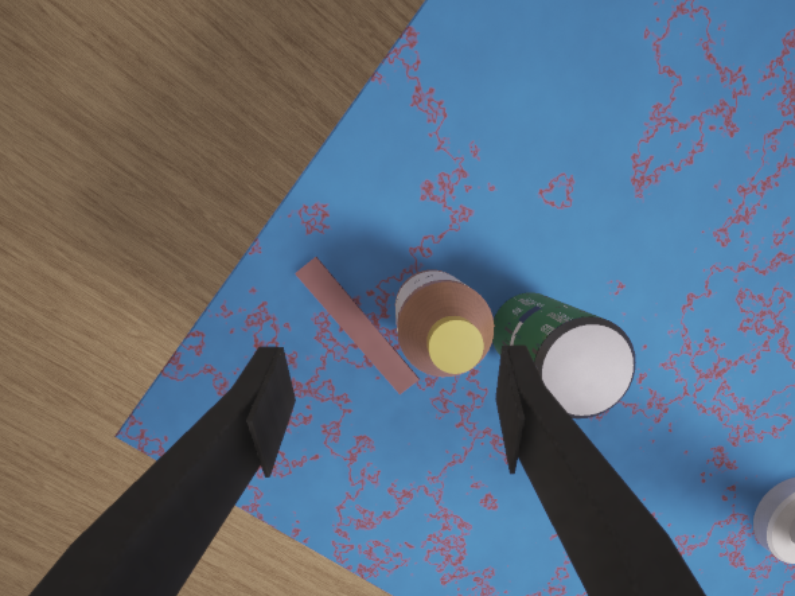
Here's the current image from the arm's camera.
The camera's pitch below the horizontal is 82 deg.
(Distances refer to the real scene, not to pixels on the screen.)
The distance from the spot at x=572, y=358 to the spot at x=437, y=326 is 0.088 meters.
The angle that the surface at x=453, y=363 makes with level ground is 0 deg.
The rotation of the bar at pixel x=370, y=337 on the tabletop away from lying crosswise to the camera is 51 deg.
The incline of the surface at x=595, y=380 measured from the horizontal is 0 deg.
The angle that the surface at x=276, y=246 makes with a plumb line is 90 deg.
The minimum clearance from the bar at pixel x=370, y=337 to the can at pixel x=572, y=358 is 0.071 meters.
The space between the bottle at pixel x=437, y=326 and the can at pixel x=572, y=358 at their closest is 0.023 meters.
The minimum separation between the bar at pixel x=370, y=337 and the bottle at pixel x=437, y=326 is 0.017 meters.
